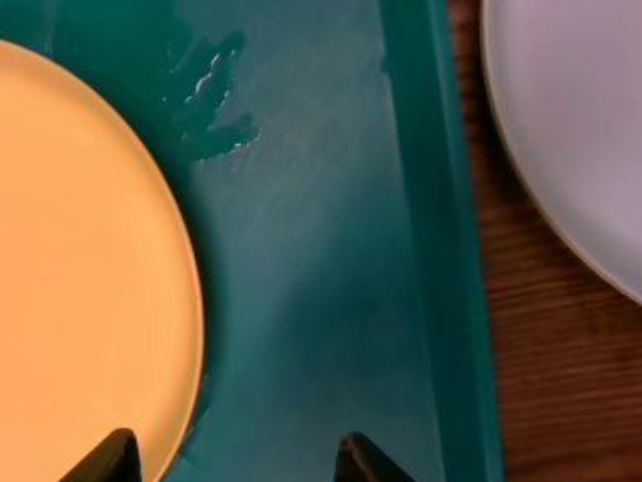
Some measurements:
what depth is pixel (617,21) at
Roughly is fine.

approx. 17 centimeters

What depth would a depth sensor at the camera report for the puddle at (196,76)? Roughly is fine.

approx. 18 centimeters

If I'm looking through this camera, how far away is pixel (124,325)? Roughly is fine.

approx. 18 centimeters

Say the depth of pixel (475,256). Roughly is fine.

approx. 17 centimeters

